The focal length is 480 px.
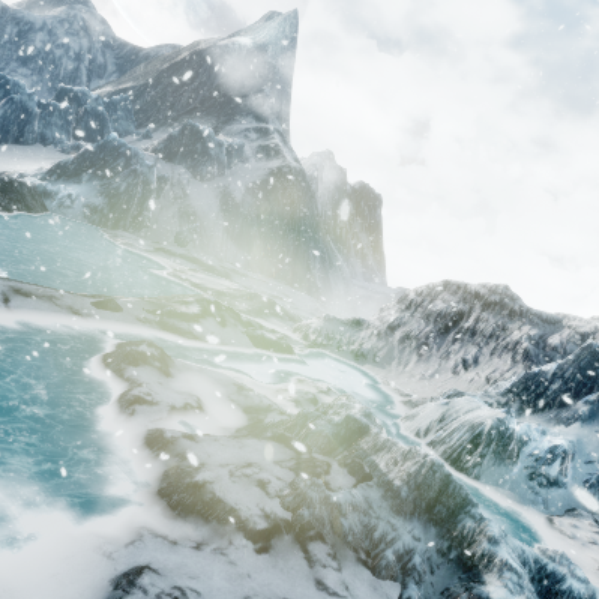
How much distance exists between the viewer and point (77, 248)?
21631mm

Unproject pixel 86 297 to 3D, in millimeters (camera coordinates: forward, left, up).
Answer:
(12109, 5147, 91)

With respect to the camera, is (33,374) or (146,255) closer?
(33,374)

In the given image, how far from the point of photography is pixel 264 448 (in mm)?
7231

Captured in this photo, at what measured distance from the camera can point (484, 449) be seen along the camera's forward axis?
1077cm

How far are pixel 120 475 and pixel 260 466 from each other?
1.67 meters

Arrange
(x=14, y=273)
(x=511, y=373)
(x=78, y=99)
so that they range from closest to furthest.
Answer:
1. (x=14, y=273)
2. (x=511, y=373)
3. (x=78, y=99)

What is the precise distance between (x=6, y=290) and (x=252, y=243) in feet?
95.5

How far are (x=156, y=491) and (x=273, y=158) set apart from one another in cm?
4506

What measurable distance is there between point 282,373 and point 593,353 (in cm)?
1016

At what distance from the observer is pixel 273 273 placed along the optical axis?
39.2m

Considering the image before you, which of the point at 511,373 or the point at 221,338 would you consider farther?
the point at 511,373

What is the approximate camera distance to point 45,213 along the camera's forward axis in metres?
26.7

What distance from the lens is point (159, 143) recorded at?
40.1m

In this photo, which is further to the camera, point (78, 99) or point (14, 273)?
point (78, 99)

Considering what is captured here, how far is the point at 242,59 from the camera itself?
194ft

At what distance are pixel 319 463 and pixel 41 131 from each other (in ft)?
145

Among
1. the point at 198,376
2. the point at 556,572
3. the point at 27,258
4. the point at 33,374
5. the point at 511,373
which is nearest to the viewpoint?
the point at 556,572

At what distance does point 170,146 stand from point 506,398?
34485 mm

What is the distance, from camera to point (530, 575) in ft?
20.0

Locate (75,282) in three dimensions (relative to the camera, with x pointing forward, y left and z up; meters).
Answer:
(15.20, 6.79, 0.57)

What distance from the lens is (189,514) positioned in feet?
17.8

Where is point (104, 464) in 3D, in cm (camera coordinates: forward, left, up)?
(629, 238, -200)
